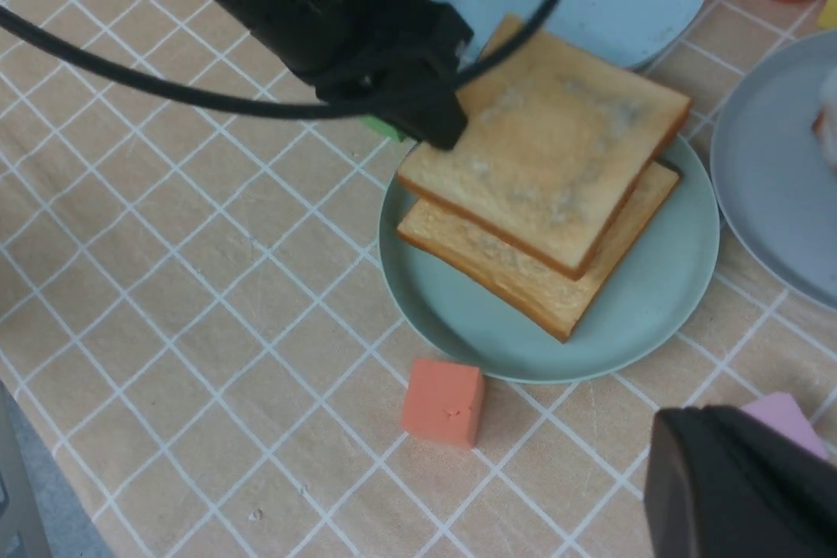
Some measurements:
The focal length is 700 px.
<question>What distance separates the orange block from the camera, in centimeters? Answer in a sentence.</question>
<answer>From the lens, the orange block is about 35.1 cm away.</answer>
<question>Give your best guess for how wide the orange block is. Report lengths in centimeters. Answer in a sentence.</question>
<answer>The estimated width of the orange block is 3.8 cm.</answer>
